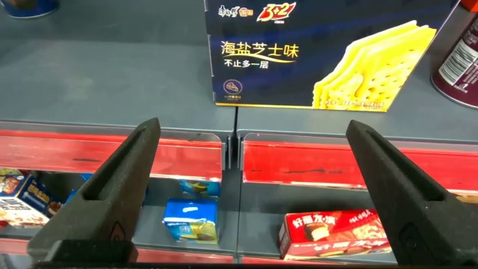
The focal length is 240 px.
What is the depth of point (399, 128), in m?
0.212
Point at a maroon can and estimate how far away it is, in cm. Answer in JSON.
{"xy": [455, 78], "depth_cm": 22.4}
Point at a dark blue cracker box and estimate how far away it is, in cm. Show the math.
Pixel: (190, 220)
Edge pixels: (163, 220), (216, 221)
Size in pixels = sqrt((216 - 163)^2 + (221 - 220)^2) = 53 px
True size ≈ 9.9 cm
Depth = focal length * true size / size in pixels = 240 * 9.9 / 53 = 44.8 cm
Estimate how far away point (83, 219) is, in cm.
6.8
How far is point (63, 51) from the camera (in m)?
0.291
